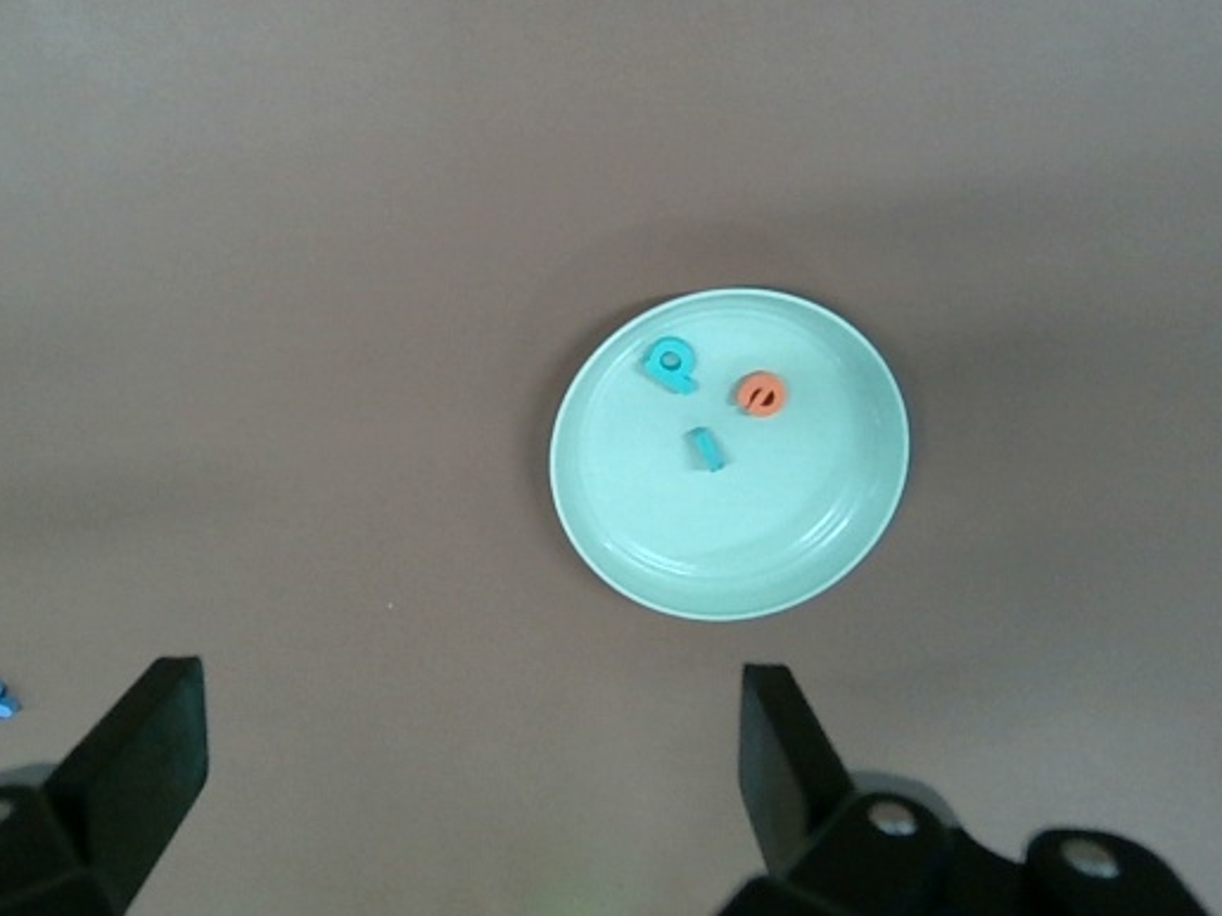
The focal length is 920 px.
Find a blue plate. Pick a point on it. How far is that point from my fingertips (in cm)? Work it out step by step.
Where the fingertips would meet: pixel (481, 684), depth ≈ 16.4 cm
Blue plate: pixel (739, 542), depth ≈ 54.3 cm
Ahead = object depth - fingertip depth = 54.3 - 16.4 = 37.9 cm
Right of the fingertips ≈ 12.7 cm
Down from the fingertips ≈ 5.4 cm
Distance = sqrt(ahead^2 + right^2 + down^2) = sqrt(37.9^2 + 12.7^2 + 5.4^2) = 40.3 cm
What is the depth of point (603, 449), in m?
0.524
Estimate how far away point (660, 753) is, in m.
0.591
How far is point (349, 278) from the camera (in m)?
0.500
